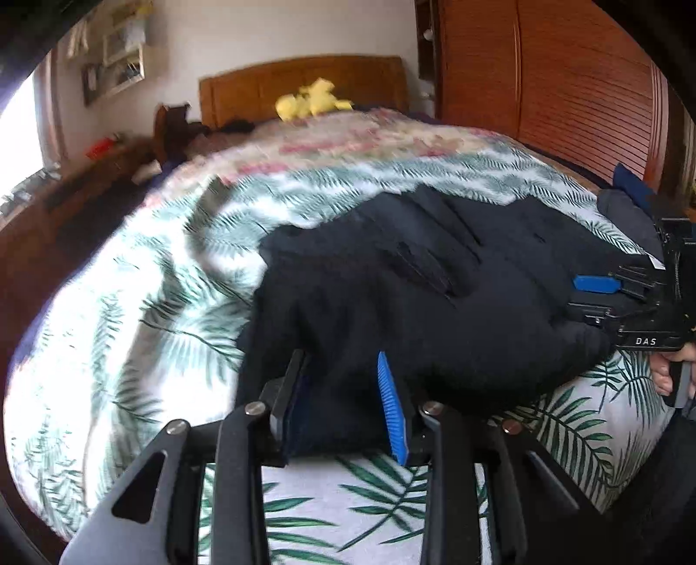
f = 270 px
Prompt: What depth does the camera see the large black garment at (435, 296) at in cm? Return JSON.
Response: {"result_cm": 17.2}

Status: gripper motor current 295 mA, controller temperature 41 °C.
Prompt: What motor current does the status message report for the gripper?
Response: The reported gripper motor current is 295 mA.

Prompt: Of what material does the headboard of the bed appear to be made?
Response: Brown wood.

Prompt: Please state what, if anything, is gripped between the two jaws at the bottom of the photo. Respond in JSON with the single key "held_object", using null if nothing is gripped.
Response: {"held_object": null}

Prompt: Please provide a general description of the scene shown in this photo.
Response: The photo shows a bedroom in which a bed with a leaf-patterned cover occupies most of the view, with a dark garment spread across it. A yellow plush toy rests near the headboard, and a large wardrobe stands on the right. Gripper jaws are visible in the foreground, and another gripping device held by a hand appears at the right edge.

